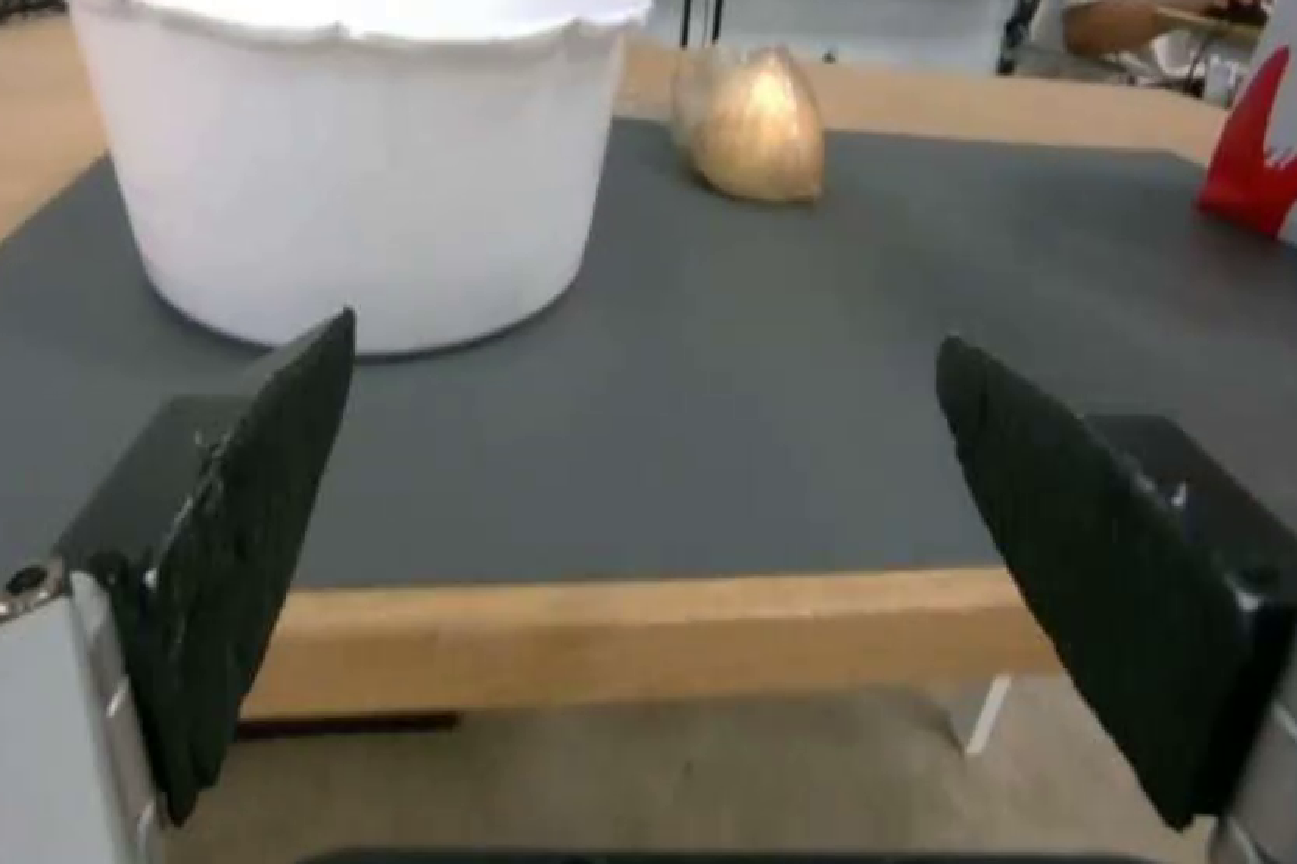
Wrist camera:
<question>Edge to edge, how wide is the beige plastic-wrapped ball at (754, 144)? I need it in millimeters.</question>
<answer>Best guess: 84 millimeters.</answer>
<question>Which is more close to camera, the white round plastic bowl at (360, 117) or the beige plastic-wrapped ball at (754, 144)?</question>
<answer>The white round plastic bowl.</answer>
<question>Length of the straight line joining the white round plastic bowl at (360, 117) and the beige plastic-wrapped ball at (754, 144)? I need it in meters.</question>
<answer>Around 0.259 meters, point to point.</answer>
